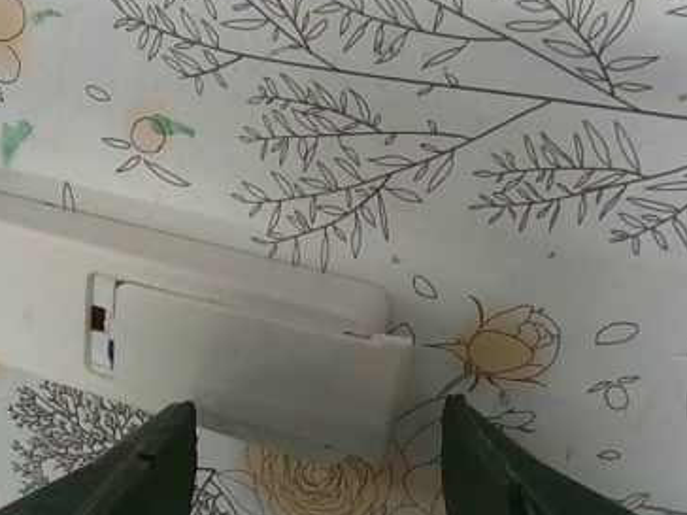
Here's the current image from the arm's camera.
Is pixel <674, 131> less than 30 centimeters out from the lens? Yes.
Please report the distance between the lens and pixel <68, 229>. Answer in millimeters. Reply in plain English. Pixel <68, 229> has a depth from the camera of 159 millimeters.
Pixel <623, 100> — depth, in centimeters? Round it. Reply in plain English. The depth of pixel <623, 100> is 14 centimeters.
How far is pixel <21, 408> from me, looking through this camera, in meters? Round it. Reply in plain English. Pixel <21, 408> appears at a camera distance of 0.20 meters.
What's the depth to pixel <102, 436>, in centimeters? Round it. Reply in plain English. Along the camera's viewing axis, pixel <102, 436> is 19 centimeters out.
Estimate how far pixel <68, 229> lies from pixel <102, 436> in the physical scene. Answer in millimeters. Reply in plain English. The distance of pixel <102, 436> from pixel <68, 229> is about 63 millimeters.
